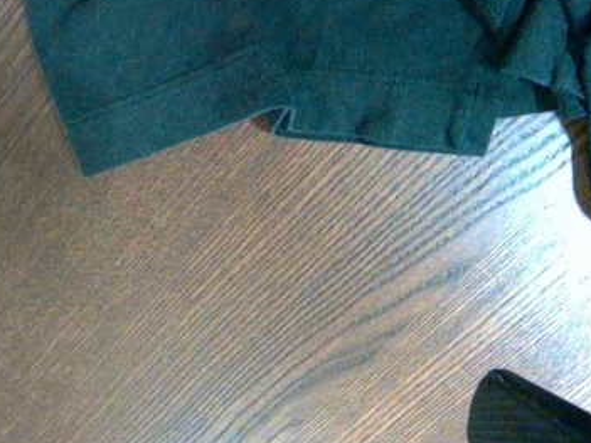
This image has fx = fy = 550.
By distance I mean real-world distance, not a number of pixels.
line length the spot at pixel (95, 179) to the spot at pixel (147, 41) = 6.0 centimetres
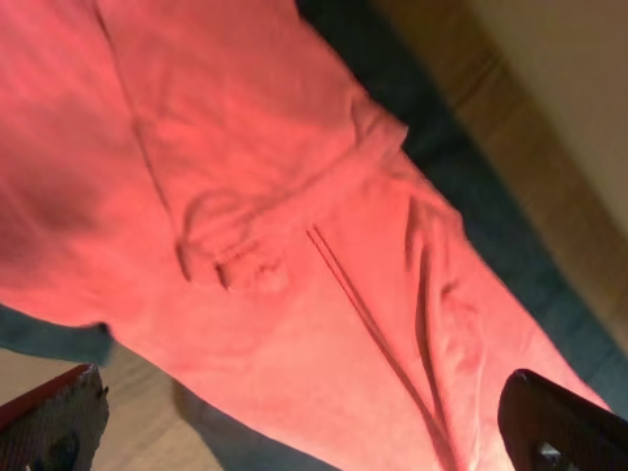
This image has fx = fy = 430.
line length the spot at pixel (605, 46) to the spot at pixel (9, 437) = 39.3 centimetres
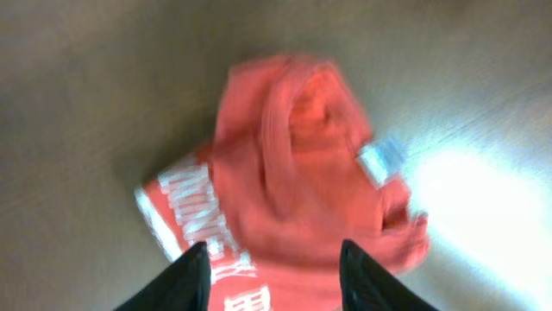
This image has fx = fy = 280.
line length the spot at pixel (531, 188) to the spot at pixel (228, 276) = 33.9 centimetres
